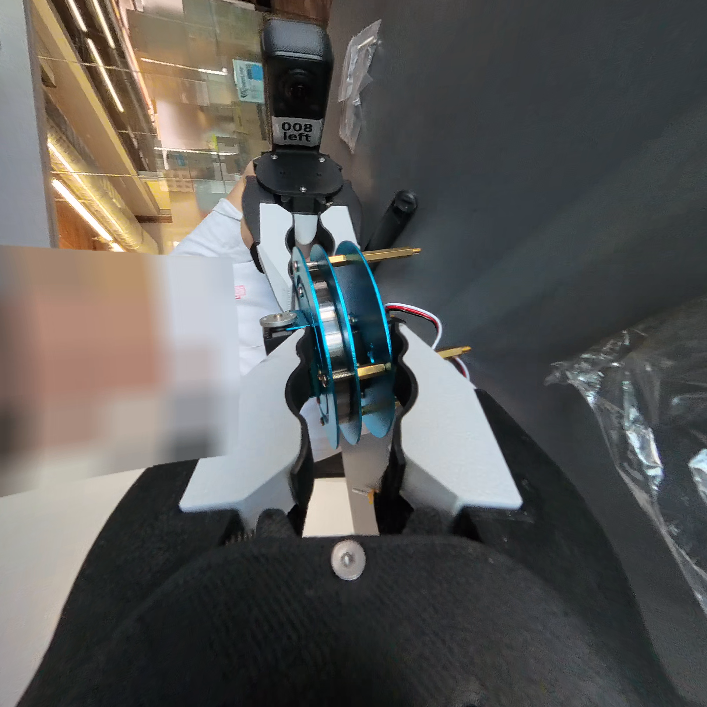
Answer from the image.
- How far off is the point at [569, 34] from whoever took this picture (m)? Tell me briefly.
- Seen from the camera, the point at [569, 34] lies at a depth of 0.101 m.
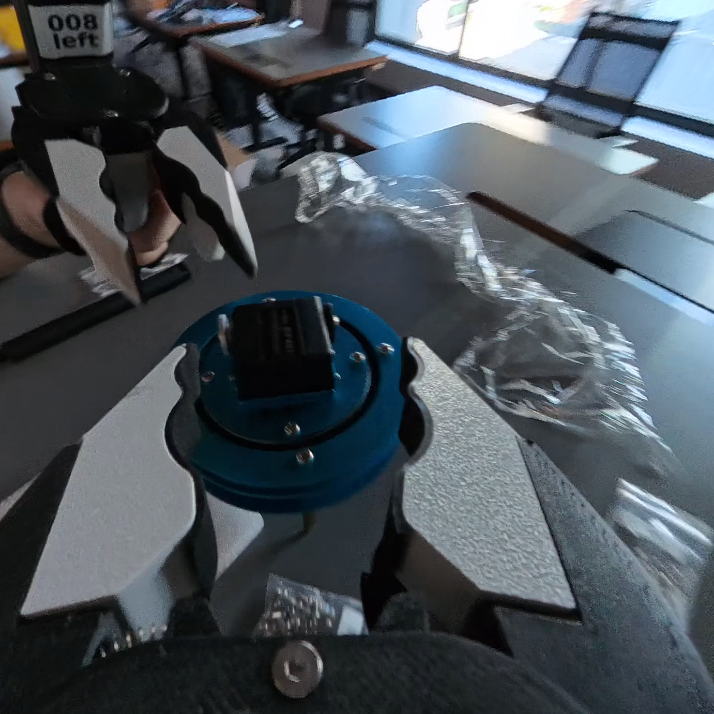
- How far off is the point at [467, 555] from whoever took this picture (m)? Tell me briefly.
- Seen from the camera, the point at [467, 555] lies at a depth of 0.068 m.
